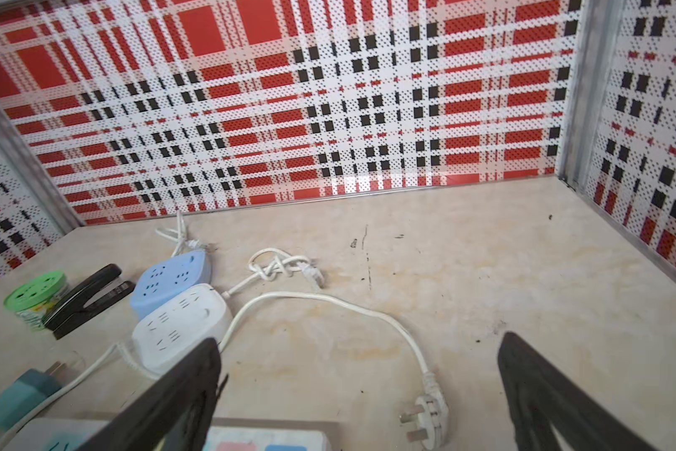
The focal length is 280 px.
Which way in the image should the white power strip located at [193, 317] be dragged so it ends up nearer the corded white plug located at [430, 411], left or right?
right
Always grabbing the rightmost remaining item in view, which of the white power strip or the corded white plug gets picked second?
the white power strip
